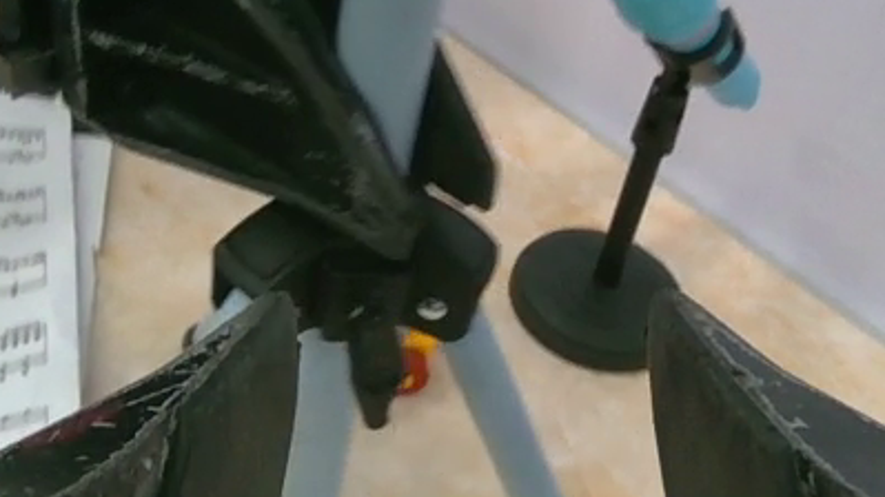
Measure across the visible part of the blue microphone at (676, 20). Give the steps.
True span ≈ 3.5 cm
Endpoints: (643, 37), (717, 0)
Apparent span = √((717 - 643)² + (37 - 0)²) = 83 px
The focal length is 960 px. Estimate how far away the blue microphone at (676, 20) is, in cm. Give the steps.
Distance = focal length × true span / apparent span = 960 × 3.5 / 83 = 40.5 cm
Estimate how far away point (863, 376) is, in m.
0.613
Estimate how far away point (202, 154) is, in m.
0.205
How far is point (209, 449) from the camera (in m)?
0.100
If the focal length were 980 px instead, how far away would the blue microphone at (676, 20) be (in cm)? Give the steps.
Distance = focal length × true span / apparent span = 980 × 3.5 / 83 = 41.3 cm
